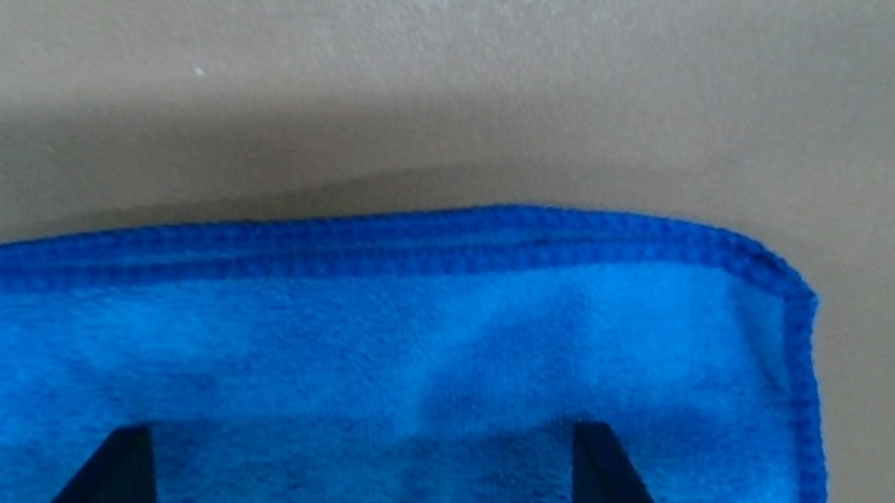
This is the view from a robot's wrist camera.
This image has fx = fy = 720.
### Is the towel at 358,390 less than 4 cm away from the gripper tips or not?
yes

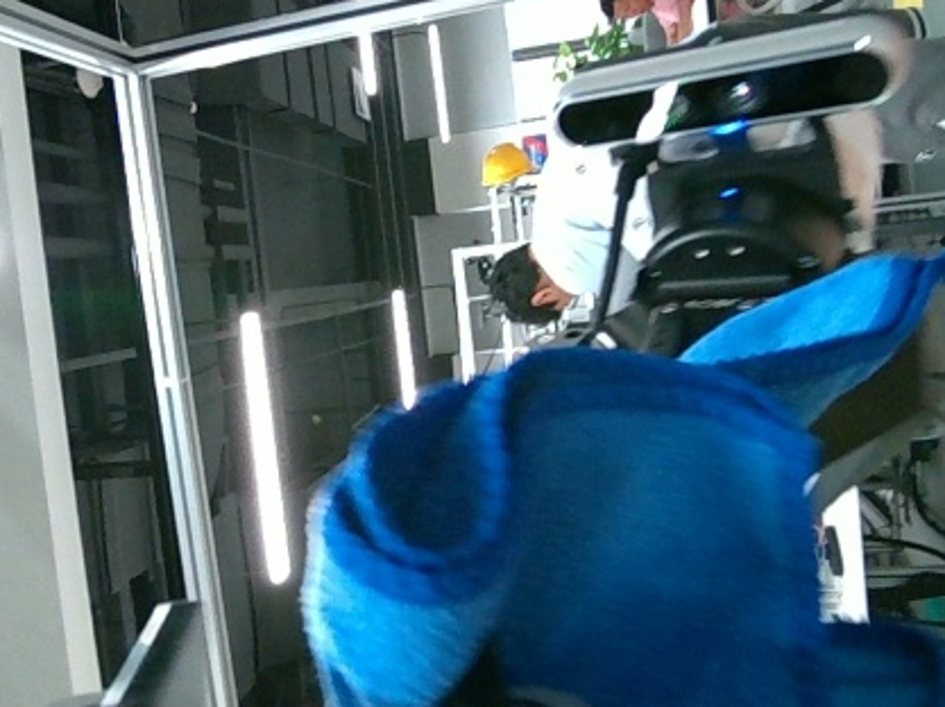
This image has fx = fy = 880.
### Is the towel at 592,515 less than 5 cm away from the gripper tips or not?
no

